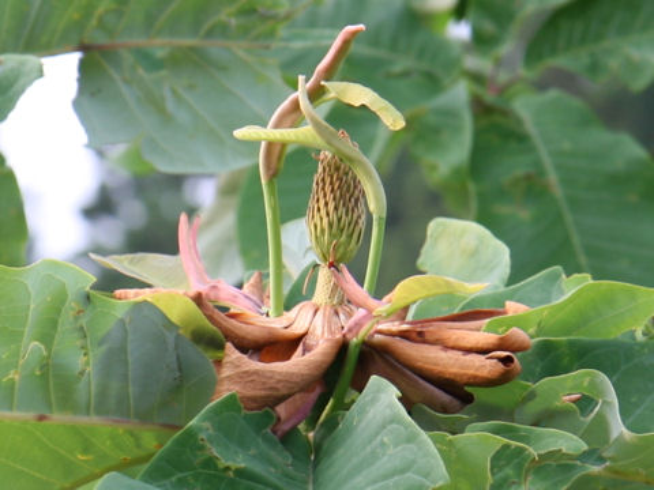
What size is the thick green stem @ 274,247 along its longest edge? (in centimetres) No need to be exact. 6 centimetres.
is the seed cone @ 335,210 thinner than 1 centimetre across No.
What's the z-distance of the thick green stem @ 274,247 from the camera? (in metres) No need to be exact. 0.69 metres.
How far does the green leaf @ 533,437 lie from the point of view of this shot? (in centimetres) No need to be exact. 62 centimetres.
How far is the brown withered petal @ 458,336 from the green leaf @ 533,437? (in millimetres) 57 millimetres.
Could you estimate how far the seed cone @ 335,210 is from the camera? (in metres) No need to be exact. 0.69 metres.
